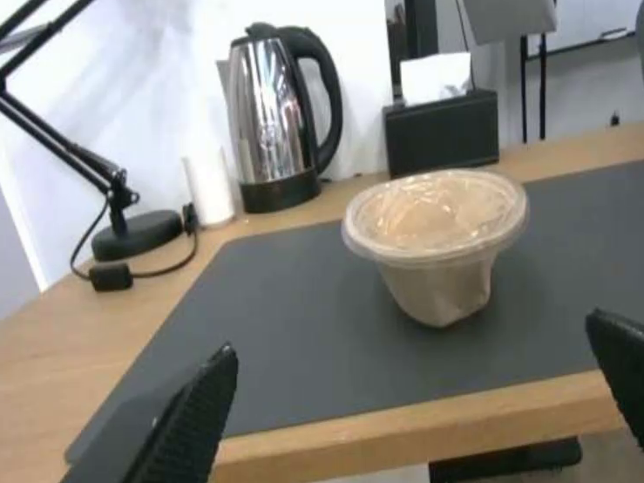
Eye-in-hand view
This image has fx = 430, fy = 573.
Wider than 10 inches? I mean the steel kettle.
No.

